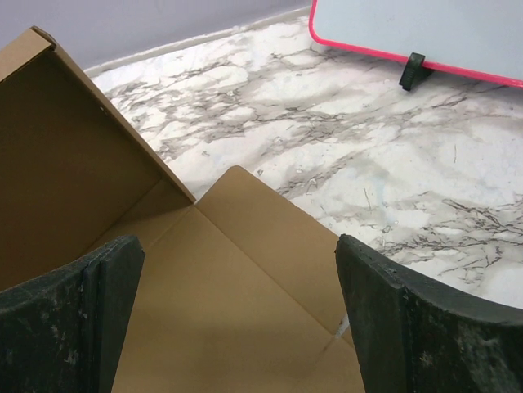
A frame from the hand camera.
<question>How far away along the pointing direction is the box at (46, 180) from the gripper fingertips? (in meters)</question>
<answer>about 0.121 m</answer>
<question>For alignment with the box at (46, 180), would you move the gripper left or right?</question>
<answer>left</answer>
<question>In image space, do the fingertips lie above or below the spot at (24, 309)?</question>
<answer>above</answer>
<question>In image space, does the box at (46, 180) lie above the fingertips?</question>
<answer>yes</answer>
